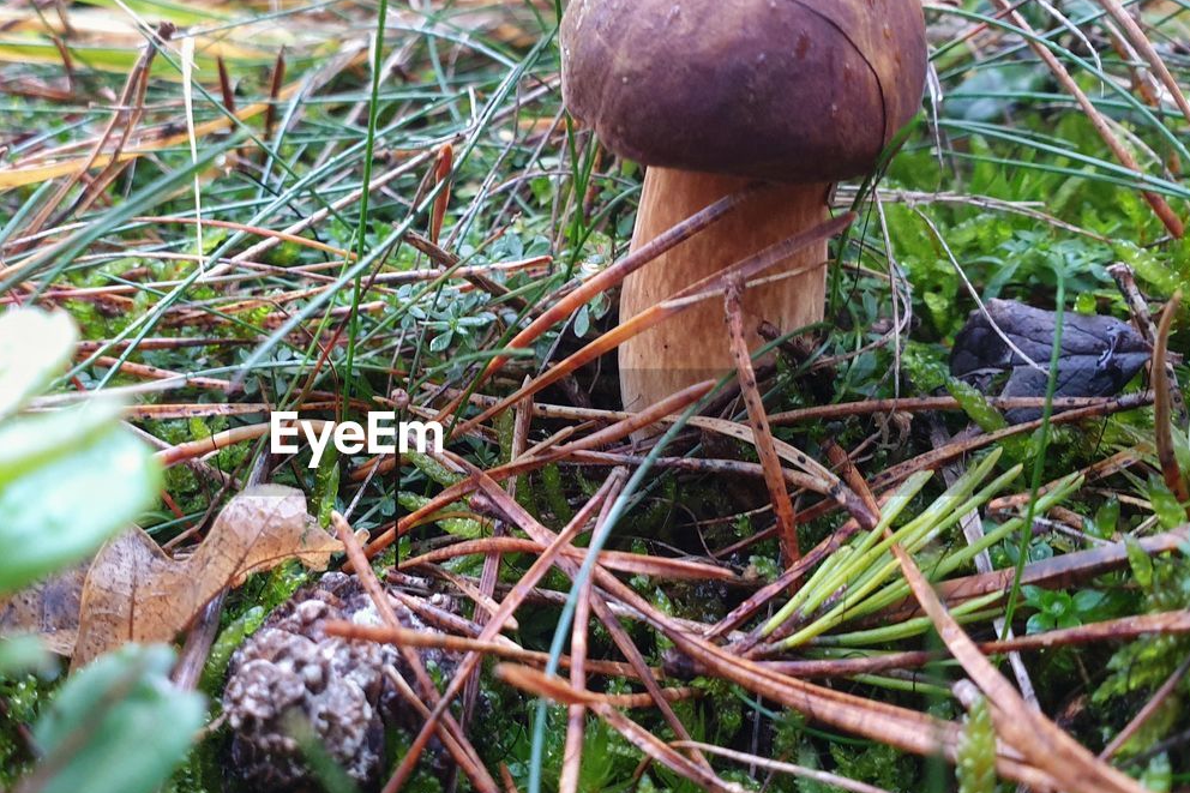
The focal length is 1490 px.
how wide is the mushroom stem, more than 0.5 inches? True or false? True
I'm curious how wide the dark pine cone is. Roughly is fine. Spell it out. One inch
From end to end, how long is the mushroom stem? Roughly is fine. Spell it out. Two inches
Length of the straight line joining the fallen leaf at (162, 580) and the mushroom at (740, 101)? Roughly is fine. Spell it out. Four inches
